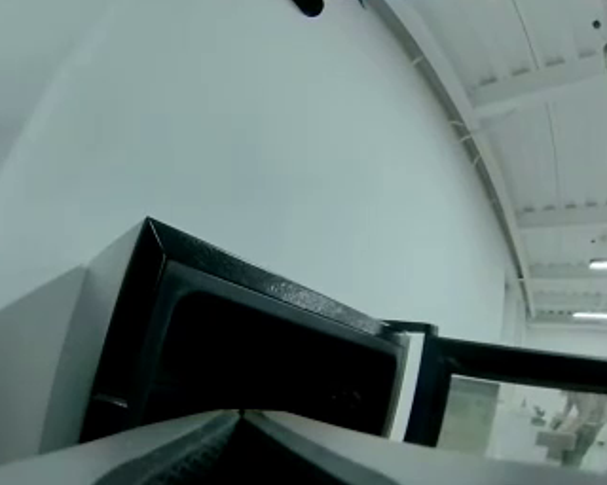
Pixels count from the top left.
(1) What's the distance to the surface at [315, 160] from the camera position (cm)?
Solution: 79.8 cm
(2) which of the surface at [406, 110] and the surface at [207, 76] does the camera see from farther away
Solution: the surface at [406, 110]
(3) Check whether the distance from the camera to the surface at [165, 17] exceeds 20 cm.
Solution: yes
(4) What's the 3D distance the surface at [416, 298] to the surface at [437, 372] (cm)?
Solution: 99.9 cm
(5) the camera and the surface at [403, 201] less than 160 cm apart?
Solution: yes
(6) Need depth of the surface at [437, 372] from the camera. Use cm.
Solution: 33.8 cm
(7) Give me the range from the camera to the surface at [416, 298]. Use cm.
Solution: 127.5 cm
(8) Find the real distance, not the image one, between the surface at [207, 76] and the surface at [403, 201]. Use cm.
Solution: 93.2 cm
